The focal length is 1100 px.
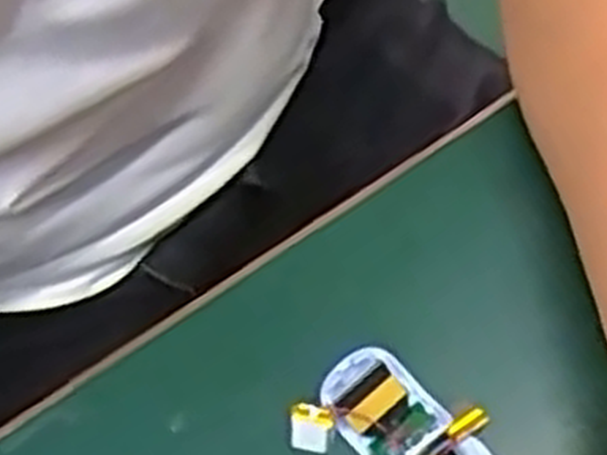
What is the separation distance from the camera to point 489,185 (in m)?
0.39

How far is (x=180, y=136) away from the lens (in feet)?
1.50

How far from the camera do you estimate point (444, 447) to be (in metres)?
0.35

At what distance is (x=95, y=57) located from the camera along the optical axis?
37.4 centimetres

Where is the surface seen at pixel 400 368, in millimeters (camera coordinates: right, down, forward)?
(33, 48, 368)

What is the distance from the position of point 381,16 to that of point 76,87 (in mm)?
208

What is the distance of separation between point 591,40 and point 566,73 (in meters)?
0.02

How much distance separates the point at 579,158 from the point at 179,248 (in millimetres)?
225

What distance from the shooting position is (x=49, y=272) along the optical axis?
0.50 metres

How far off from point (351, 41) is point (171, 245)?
13.2cm

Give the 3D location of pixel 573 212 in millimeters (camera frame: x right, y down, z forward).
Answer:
(86, -5, 345)

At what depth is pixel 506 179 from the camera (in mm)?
386

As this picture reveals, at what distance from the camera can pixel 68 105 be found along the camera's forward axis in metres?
0.39

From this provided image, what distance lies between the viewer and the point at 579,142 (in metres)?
0.34

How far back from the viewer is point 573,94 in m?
0.34

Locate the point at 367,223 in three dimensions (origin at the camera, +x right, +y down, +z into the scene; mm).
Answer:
(24, -1, 401)
